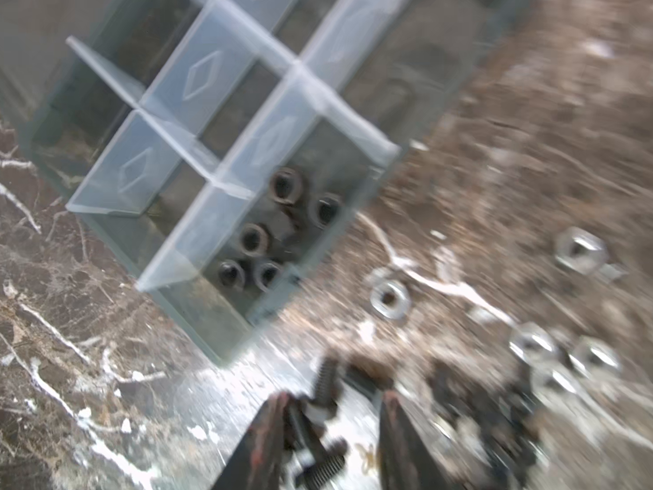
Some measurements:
The depth at the point at [18, 260] is 0.256 m.
The Euclidean distance from the point at [613, 229] to the point at [597, 386] measures 0.090 m.
Comparing the point at [26, 65] and the point at [467, 350], the more distant object is the point at [26, 65].
In the real scene, the point at [467, 350] and the point at [18, 260] are separated by 0.364 m, point to point.
The distance between the lens and the point at [385, 32] is 0.201 m.
